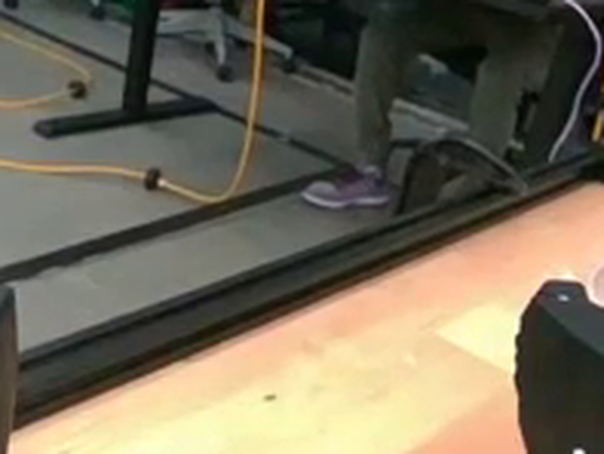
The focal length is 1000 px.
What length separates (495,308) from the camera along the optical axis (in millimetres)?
564

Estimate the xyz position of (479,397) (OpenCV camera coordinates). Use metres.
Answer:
(0.080, 0.077, 0.475)

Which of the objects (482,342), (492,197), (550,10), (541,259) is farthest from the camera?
(550,10)

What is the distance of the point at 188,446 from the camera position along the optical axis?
0.392m

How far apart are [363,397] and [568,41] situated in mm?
1660

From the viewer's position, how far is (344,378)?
0.465 m

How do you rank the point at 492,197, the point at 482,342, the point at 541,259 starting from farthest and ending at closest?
1. the point at 492,197
2. the point at 541,259
3. the point at 482,342

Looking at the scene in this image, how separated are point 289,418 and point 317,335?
2.91 inches

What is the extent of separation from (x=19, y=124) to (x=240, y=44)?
3.455 ft

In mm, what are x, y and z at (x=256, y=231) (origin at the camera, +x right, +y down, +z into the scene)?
(-120, 9, 2452)

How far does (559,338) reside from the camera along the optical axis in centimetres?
9.9

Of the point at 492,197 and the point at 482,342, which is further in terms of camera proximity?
the point at 492,197

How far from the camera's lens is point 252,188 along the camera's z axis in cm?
270.1

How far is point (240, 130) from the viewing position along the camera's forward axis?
3.092m

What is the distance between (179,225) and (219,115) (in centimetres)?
88.4

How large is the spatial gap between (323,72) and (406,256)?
2.991 metres

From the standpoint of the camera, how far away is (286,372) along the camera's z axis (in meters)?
0.455

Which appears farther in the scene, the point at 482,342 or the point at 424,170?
the point at 424,170

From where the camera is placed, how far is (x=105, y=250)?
2202 millimetres

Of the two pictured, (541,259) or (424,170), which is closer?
(541,259)

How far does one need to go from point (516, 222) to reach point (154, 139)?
2.280 metres

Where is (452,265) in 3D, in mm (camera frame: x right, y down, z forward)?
(87, 22, 608)

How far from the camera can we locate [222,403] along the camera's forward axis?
42.3 cm
